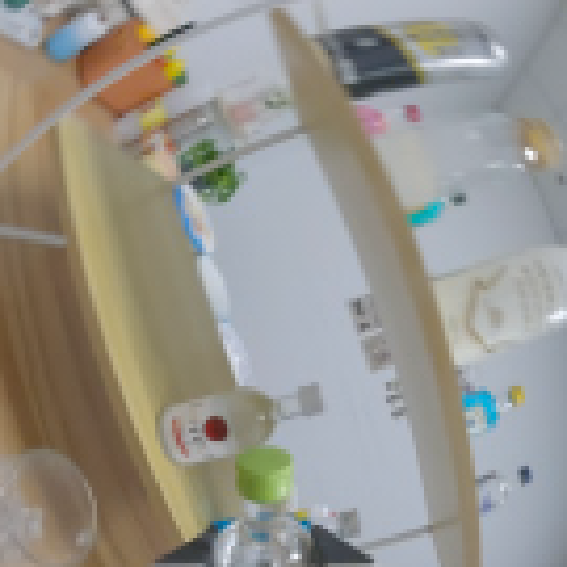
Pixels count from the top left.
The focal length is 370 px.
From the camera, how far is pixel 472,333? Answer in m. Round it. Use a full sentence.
From the lens, pixel 472,333 is about 0.17m away.
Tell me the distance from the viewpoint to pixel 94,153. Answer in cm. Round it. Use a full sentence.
Pixel 94,153 is at a depth of 25cm.
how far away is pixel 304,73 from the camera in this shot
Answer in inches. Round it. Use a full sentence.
From where the picture was taken, pixel 304,73 is about 8in away.
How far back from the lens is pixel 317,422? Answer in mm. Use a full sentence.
In camera coordinates, pixel 317,422 has a depth of 1948mm.
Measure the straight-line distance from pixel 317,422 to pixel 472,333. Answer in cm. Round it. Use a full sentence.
The estimated distance from pixel 472,333 to pixel 317,422 is 193cm.
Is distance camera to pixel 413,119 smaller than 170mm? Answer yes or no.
no
